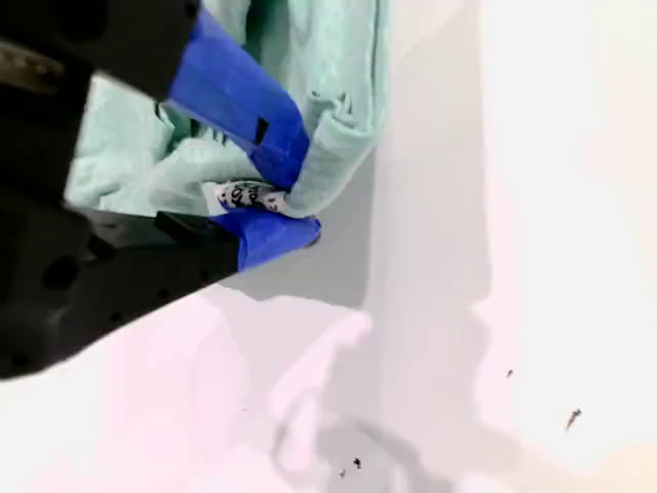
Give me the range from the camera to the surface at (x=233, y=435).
0.194 m
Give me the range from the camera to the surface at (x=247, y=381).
0.193 m
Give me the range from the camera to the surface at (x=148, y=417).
0.225 m
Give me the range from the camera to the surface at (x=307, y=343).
0.181 m
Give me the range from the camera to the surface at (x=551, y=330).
0.129 m
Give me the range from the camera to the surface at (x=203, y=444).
0.203 m
